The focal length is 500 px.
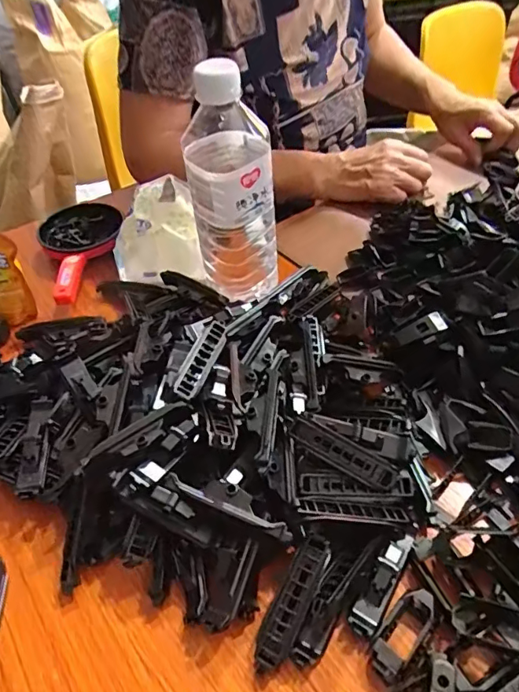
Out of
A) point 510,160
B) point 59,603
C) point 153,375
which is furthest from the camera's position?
point 510,160

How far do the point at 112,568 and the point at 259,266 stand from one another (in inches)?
10.48

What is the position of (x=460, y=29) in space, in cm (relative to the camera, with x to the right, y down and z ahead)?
(48.7, -76.6, 120.6)

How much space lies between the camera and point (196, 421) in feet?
1.14

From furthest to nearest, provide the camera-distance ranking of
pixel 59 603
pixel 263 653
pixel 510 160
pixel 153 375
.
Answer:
pixel 510 160 > pixel 153 375 > pixel 59 603 > pixel 263 653

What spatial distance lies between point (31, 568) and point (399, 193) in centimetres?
50.8

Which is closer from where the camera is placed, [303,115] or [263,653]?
[263,653]

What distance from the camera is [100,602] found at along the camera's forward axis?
30.6cm

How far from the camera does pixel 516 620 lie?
0.27 meters

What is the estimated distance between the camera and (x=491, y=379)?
0.38 m

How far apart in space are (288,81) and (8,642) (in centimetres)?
62.2

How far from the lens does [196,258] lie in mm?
489

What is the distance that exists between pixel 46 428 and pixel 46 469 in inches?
1.17

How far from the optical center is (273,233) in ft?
1.45

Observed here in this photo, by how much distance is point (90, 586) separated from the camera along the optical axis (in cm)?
31.3

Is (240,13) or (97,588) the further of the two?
(240,13)

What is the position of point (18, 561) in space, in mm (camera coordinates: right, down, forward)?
(-159, 141, 328)

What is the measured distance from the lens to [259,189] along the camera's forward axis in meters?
0.39

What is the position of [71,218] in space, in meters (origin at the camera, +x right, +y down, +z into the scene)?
(-0.218, -0.148, 0.576)

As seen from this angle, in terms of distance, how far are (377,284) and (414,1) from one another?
43.71 inches

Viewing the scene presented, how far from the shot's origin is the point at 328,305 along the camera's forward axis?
467 millimetres

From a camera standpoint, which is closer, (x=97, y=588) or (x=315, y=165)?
(x=97, y=588)

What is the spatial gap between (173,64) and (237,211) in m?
0.26
